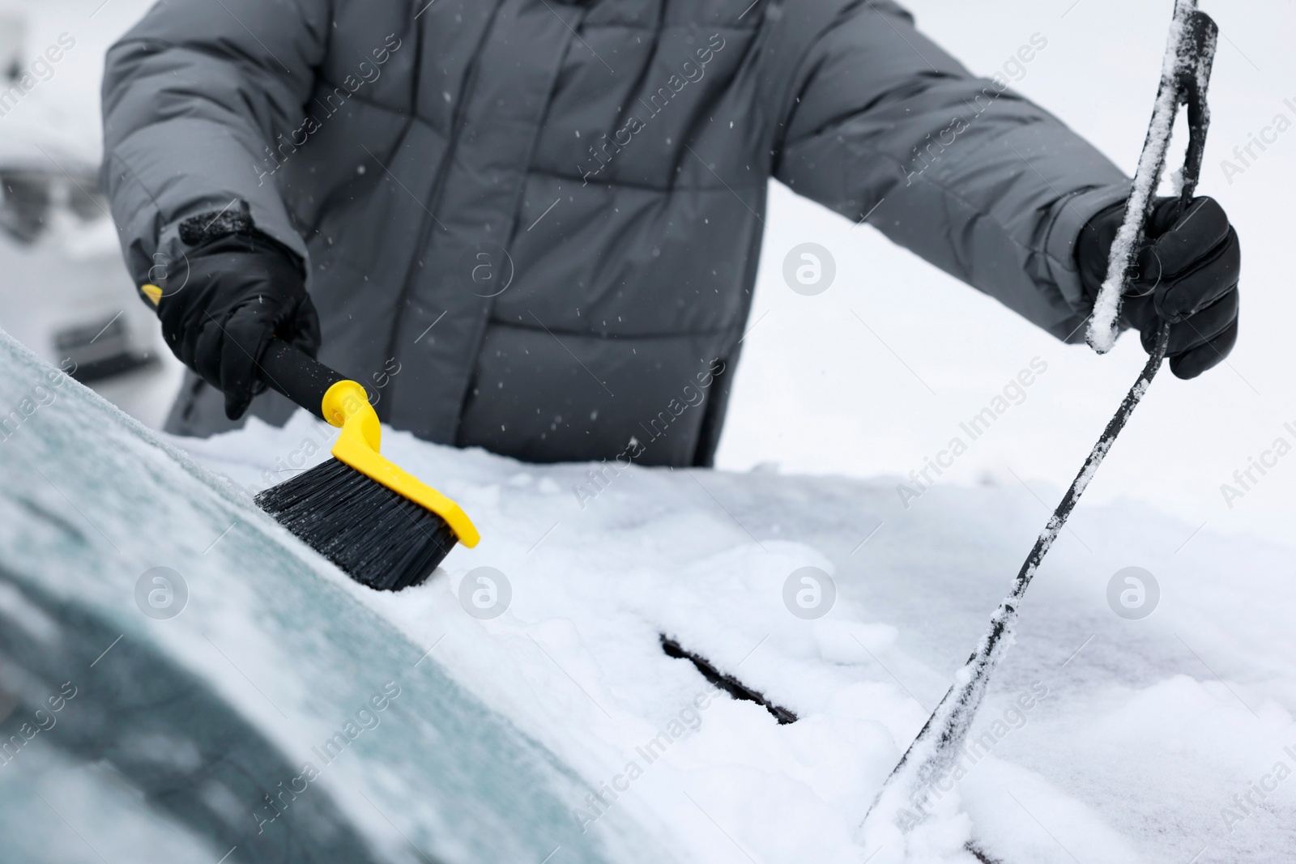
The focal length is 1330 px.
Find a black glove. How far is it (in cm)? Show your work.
Location: (236, 312)
Opposite edges: (226, 414), (262, 235)
Size in the image = sqrt((262 - 226)^2 + (414 - 235)^2) = 183 px
Physical size ≈ 12.5 cm
Depth = focal length * physical size / size in the image = 1330 * 12.5 / 183 = 90.8 cm
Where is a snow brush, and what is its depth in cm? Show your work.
Location: (355, 485)
Opposite edges: (155, 285), (423, 580)
Size in the image = sqrt((423 - 155)^2 + (580 - 285)^2) = 399 px
Physical size ≈ 22.2 cm
Depth = focal length * physical size / size in the image = 1330 * 22.2 / 399 = 74.0 cm
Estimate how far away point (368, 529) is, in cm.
71.8
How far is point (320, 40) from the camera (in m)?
1.068
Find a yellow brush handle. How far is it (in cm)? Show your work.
Location: (353, 425)
Opposite edges: (142, 285), (479, 539)
Size in the image = sqrt((479 - 142)^2 + (539 - 285)^2) = 422 px
Physical size ≈ 25.1 cm
Depth = focal length * physical size / size in the image = 1330 * 25.1 / 422 = 79.1 cm
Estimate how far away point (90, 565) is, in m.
0.516
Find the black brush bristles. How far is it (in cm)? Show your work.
Location: (362, 526)
Opposite edges: (271, 487), (440, 559)
Size in the image = sqrt((440 - 271)^2 + (559 - 487)^2) = 184 px
Physical size ≈ 10.0 cm
Depth = focal length * physical size / size in the image = 1330 * 10.0 / 184 = 72.3 cm
